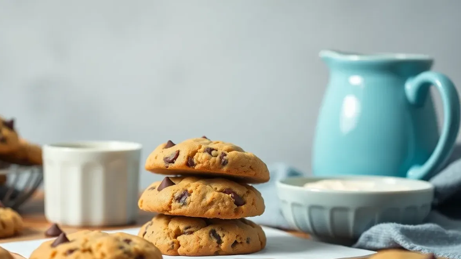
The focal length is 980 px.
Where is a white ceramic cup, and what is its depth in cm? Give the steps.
Location: (91, 182)
Edges: (44, 186), (138, 179)
Apparent span = √((138 - 44)² + (186 - 179)²) = 94 px
Physical span ≈ 7.2 cm
Depth = focal length · physical span / apparent span = 980 · 7.2 / 94 = 75.1 cm
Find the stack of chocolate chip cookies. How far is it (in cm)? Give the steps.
Location: (204, 199)
Edges: (145, 168), (260, 214)
Apparent span = √((260 - 145)² + (214 - 168)²) = 124 px
Physical span ≈ 7.6 cm
Depth = focal length · physical span / apparent span = 980 · 7.6 / 124 = 60.1 cm
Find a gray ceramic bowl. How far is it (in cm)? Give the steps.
Location: (352, 205)
Edges: (282, 210), (431, 201)
Apparent span = √((431 - 282)² + (210 - 201)²) = 149 px
Physical span ≈ 10.0 cm
Depth = focal length · physical span / apparent span = 980 · 10.0 / 149 = 65.8 cm
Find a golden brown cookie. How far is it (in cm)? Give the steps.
Location: (96, 257)
Edges: (29, 257), (162, 256)
Apparent span = √((162 - 29)² + (257 - 256)²) = 133 px
Physical span ≈ 7.4 cm
Depth = focal length · physical span / apparent span = 980 · 7.4 / 133 = 54.5 cm
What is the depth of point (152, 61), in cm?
102.7
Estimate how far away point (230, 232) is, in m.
0.606
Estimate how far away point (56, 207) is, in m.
0.749
